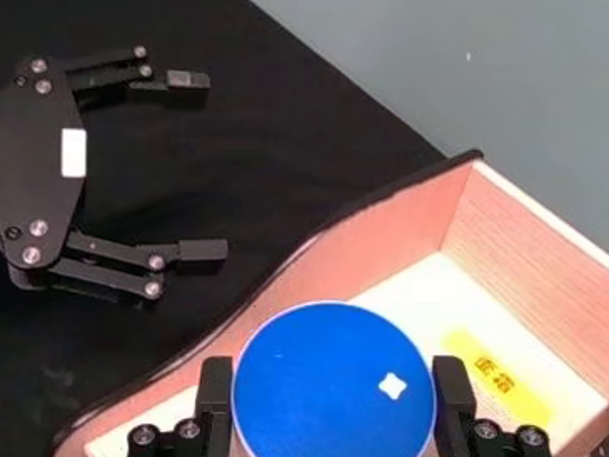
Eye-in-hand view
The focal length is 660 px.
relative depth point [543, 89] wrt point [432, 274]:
128 mm
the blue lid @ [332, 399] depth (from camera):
155 mm
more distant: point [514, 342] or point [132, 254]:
point [514, 342]
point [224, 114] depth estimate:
507 mm
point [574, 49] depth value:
394 mm
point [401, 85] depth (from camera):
533 mm
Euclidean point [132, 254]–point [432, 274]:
133 mm
